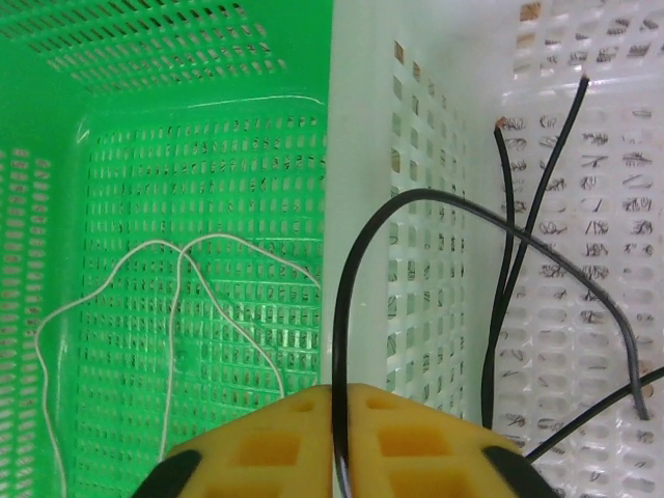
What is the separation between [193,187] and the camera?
0.783 feet

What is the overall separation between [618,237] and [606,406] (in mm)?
70

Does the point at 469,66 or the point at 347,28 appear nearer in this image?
the point at 347,28

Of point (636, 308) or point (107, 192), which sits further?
point (107, 192)

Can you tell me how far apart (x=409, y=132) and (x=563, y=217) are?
9.9 centimetres

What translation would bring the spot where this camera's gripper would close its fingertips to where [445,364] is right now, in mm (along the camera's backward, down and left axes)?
(-56, 7, -40)

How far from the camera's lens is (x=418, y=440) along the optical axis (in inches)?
2.82

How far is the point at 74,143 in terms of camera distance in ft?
0.860

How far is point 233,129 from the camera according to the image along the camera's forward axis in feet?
0.754

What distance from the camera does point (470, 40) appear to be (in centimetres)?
14.0

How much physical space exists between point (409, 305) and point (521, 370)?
0.290ft

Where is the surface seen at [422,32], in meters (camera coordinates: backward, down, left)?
(-0.118, -0.063, -0.026)

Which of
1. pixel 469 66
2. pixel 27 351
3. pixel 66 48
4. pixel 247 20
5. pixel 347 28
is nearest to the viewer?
pixel 347 28

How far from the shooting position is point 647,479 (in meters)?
0.162

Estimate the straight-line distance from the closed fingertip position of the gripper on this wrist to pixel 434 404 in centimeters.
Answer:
5.9

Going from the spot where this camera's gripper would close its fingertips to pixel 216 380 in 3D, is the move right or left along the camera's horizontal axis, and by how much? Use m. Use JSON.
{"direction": "left", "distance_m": 0.069}

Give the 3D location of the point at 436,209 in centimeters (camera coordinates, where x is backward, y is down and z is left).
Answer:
(-13.7, -1.3, -3.4)

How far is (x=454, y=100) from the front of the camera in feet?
0.474

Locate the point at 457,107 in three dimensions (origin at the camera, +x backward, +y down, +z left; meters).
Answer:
(-0.148, -0.052, -0.045)

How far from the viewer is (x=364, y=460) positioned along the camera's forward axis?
0.200ft

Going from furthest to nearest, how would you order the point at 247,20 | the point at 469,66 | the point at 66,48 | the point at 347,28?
the point at 66,48 > the point at 247,20 > the point at 469,66 > the point at 347,28

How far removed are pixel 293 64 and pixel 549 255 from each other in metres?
0.149

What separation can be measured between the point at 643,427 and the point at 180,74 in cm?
27.7

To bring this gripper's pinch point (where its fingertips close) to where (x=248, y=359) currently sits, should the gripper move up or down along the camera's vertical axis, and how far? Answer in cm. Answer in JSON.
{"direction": "down", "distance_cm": 2.6}

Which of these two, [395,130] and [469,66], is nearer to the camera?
[395,130]

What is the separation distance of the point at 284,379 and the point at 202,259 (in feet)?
0.269

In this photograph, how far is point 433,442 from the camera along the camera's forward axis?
6.9 cm
